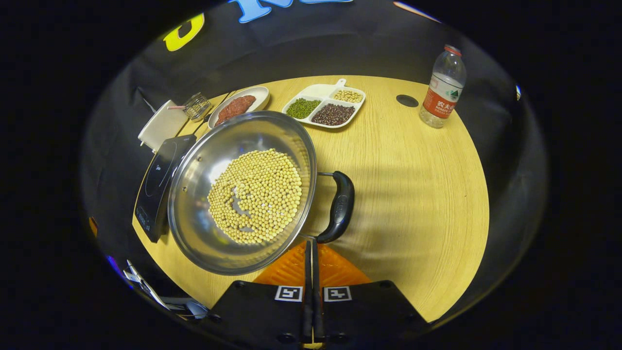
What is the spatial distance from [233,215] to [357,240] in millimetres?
190

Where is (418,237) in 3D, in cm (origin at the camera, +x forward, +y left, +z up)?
(15.7, -14.0, -8.8)

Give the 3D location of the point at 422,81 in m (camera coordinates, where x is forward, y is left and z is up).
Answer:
(0.294, -0.337, 0.340)

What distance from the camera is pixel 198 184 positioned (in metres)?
0.247

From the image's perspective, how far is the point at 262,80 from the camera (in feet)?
1.502

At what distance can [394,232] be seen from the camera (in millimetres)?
171

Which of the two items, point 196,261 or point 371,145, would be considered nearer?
point 196,261

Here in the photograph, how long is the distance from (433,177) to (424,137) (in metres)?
0.090

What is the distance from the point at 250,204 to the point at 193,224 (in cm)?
12.5

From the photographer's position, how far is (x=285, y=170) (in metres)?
0.233

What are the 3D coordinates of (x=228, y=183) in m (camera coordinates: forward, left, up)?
(0.250, 0.151, -0.009)

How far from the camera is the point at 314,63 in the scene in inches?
14.28

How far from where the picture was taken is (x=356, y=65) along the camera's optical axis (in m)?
0.333

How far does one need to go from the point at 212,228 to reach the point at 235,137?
0.192 m

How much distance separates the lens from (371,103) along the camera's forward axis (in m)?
0.285

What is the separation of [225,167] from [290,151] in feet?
0.463

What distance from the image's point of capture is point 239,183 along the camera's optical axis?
0.246m

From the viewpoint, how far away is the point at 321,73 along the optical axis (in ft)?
1.285

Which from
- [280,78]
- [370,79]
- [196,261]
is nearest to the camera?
[196,261]

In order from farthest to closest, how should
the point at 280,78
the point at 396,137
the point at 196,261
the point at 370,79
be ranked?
the point at 280,78
the point at 370,79
the point at 396,137
the point at 196,261

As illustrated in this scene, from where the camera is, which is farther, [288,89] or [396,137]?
[288,89]

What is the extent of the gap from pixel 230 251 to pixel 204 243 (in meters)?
0.053

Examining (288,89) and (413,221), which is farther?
(288,89)
